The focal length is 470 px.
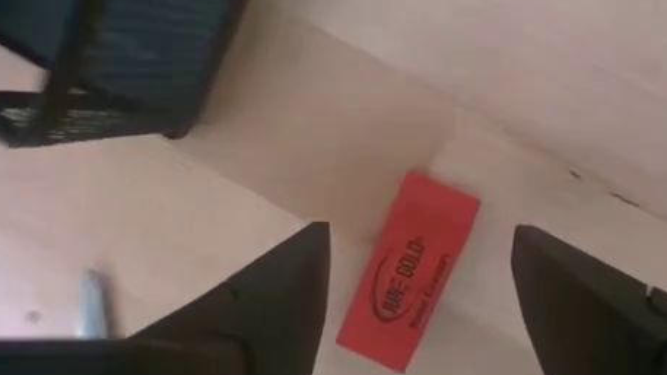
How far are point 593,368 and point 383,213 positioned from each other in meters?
0.059

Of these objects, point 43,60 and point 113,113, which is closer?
point 113,113

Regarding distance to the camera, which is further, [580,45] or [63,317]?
[63,317]

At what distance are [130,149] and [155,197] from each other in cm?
1.5

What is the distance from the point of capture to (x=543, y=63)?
0.333 ft

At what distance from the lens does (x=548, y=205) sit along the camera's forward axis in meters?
0.107

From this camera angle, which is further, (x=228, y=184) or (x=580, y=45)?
(x=228, y=184)

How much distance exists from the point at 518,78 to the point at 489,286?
0.051 metres

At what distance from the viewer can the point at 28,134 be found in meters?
0.084

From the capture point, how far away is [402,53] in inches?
4.32

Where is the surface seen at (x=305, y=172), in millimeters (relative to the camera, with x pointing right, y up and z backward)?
(-7, 4, -121)

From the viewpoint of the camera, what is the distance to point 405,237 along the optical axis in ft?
0.378

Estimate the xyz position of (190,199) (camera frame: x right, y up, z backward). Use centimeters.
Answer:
(-3.8, -0.3, -13.1)

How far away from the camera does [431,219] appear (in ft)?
0.371

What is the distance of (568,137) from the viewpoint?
103mm

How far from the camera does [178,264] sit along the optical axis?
136 millimetres

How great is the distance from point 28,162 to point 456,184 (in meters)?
0.120

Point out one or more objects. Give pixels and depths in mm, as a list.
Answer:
- small red block (410, 273): 117 mm
